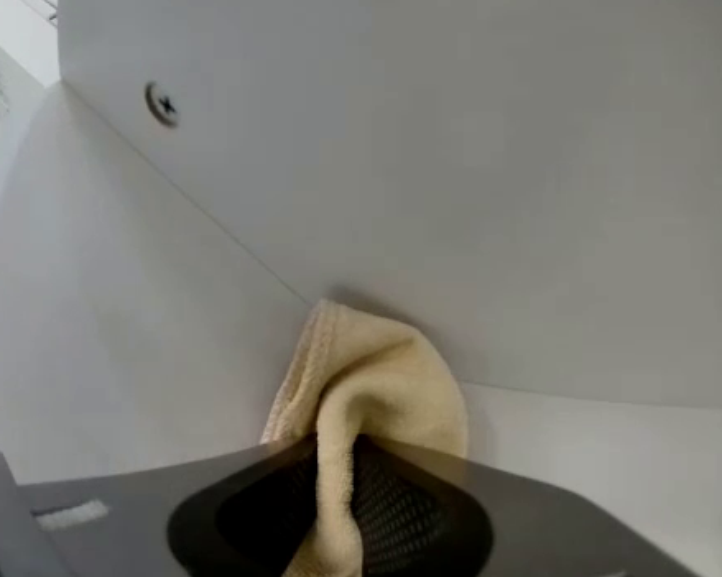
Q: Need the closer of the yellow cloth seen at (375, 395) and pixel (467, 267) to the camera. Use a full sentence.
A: From the camera's viewpoint, the closer of the yellow cloth seen at (375, 395) and pixel (467, 267) is pixel (467, 267).
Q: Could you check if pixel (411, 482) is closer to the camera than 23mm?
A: no
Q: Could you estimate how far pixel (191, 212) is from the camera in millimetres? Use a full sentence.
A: Measured from the camera, pixel (191, 212) is 89mm away.
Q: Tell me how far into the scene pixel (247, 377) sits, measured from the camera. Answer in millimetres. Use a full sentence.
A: The camera sees pixel (247, 377) at a depth of 108mm.
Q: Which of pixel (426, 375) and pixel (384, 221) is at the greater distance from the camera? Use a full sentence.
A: Of the two, pixel (426, 375) and pixel (384, 221), the farther is pixel (426, 375).
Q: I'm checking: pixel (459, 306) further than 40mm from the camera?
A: yes
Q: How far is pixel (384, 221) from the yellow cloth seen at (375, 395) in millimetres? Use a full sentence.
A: The yellow cloth seen at (375, 395) lies at a distance from pixel (384, 221) of about 68mm.
